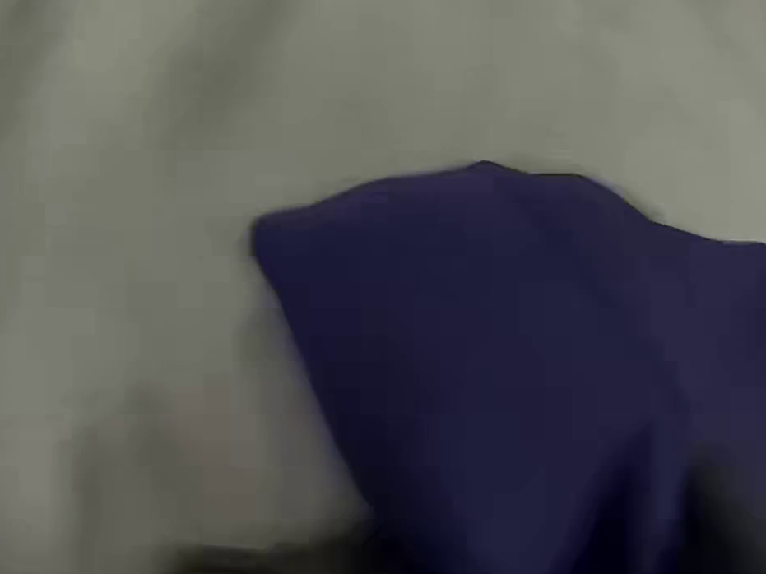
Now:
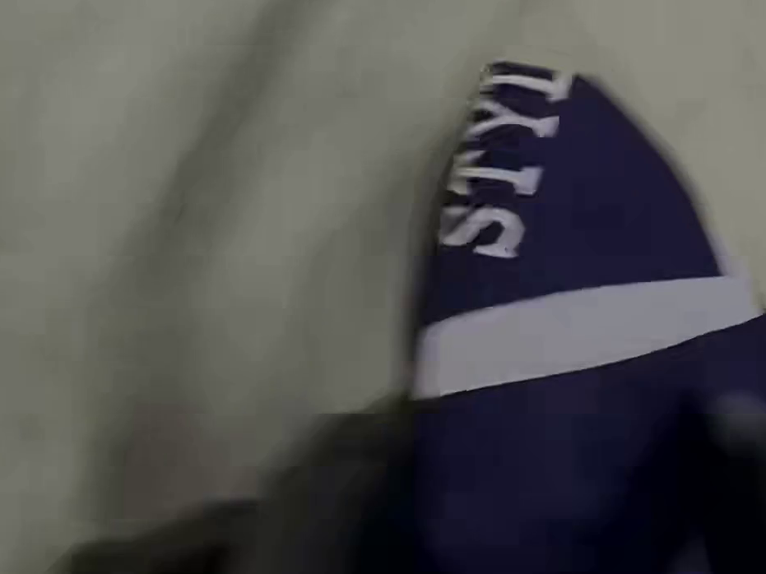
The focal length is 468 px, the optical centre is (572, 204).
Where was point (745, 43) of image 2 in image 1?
out of view
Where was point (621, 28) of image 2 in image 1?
out of view
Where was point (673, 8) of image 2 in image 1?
out of view
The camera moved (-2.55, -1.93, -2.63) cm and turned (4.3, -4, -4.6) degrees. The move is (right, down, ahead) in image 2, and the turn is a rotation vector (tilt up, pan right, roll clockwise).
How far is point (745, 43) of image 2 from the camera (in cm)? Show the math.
Match in image 1: out of view, so can't triangulate
Depth ≈ 33.4 cm
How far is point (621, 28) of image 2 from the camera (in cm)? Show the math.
Match in image 1: out of view, so can't triangulate
Depth ≈ 18.8 cm
